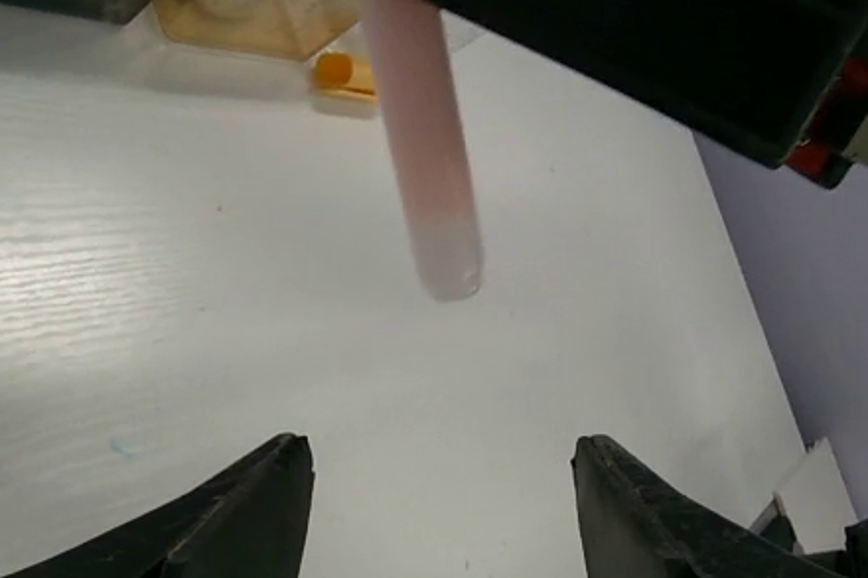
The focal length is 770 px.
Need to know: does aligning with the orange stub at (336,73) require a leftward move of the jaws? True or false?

true

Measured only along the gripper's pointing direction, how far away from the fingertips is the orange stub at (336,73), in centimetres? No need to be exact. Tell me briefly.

The gripper's remaining advance to be level with the orange stub at (336,73) is 23 cm.

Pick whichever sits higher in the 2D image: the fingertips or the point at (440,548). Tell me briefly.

The fingertips are higher in the 2D image.

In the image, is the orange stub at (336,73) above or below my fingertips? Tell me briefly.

The orange stub at (336,73) appears above the fingertips in the image.

